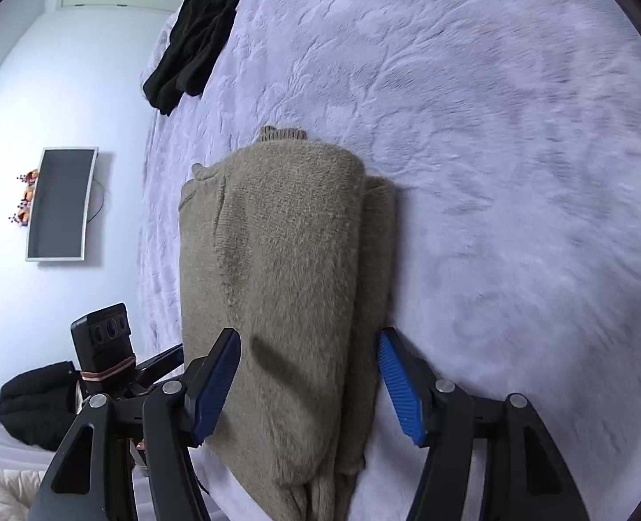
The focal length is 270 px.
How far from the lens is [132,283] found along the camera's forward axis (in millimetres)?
1355

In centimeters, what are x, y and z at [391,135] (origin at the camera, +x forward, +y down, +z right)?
(11.1, -5.7, 3.3)

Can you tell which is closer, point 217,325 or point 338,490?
point 338,490

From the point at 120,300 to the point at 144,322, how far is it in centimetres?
87.5

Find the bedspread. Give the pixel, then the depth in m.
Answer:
(512, 163), 0.071 m

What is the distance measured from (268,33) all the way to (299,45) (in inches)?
3.04

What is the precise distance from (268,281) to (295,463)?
9.4 cm

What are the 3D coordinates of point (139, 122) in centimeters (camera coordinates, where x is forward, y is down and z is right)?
(143.6, -100.8, -129.0)

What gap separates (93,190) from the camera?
121.6cm

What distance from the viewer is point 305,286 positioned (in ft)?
0.36

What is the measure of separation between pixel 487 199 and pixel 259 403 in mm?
143

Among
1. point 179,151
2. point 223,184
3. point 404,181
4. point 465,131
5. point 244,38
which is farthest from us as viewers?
point 179,151

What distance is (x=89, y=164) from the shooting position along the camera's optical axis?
115.3 cm

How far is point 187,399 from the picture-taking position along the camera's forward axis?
0.07 metres

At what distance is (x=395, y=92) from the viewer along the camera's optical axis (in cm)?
10.6

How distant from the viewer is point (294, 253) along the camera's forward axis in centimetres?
11.2

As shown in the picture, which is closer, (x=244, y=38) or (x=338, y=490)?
(x=338, y=490)

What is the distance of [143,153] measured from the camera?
146.8 centimetres
